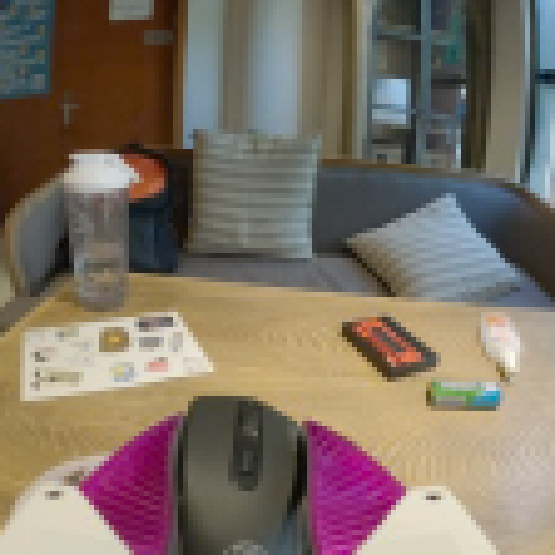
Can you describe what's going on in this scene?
A gripper with magenta fingers is holding a dark computer mouse above a table. A clear bottle with a white lid, a sheet of stickers and a few small items are on the table. Behind it are a grey sofa with striped cushions, a dark bag and a brown door.
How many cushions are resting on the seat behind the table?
There are two cushions on the seat.
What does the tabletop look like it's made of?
It appears to be made of light-coloured wood.
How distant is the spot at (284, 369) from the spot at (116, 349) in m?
0.21
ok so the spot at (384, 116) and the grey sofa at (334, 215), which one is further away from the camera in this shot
spot at (384, 116)
